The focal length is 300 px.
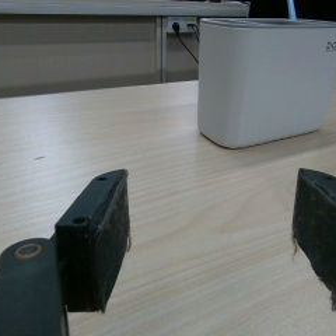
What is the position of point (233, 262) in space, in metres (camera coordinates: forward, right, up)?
(0.171, 0.037, -0.054)

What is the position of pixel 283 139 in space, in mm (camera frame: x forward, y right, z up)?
(319, 124, 31)

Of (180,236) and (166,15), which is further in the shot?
(166,15)

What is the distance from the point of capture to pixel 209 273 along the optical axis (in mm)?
164

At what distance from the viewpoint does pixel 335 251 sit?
0.251 feet

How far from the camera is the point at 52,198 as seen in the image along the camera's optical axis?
0.733 feet

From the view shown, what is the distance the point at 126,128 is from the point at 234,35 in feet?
0.50

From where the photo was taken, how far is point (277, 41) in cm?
25.1

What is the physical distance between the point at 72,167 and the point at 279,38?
0.677 feet

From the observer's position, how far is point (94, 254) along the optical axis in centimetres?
6.9

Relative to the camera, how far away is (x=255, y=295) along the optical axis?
0.498 ft

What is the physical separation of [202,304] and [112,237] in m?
0.09

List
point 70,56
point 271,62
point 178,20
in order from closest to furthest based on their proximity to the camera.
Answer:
point 271,62, point 70,56, point 178,20

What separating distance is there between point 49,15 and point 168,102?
1.20 meters

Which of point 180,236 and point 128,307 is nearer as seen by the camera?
point 128,307

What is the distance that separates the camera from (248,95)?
0.27 m

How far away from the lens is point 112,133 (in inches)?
12.84
